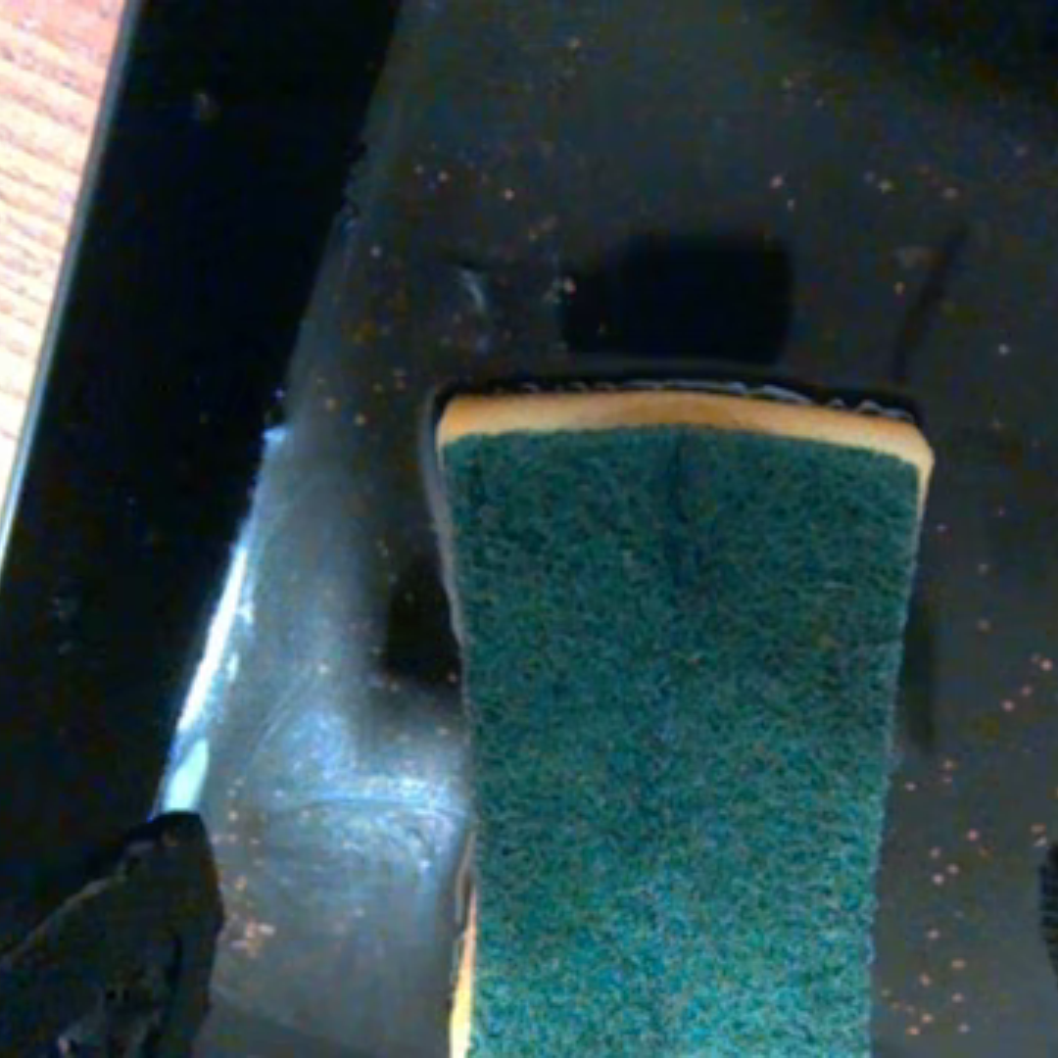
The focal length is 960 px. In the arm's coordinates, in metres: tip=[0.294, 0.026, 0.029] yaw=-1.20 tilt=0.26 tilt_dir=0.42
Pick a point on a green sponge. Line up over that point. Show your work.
Green sponge: pixel (686, 527)
Where the gripper would land: (623, 819)
Error right in the image ≈ 0.006 m
Error up in the image ≈ 0.033 m
Image right, in the arm's axes = (cos(yaw), sin(yaw)) = (cos(-1.20), sin(-1.20)) = (0.362, -0.932)
Image up, in the arm's axes = (-sin(yaw), cos(yaw)) = (0.932, 0.362)
Move = error right × image right + error up × image up = 0.006 × (0.362, -0.932) + 0.033 × (0.932, 0.362) = (0.033, 0.006) m
Goal = tip + move = (0.294, 0.026) + (0.033, 0.006) = (0.327, 0.032) m
Length of the move = √(0.033² + 0.006²) = 0.034 m
Already lined up (within 0.02 m)? 0.034 ≥ 0.02, so no
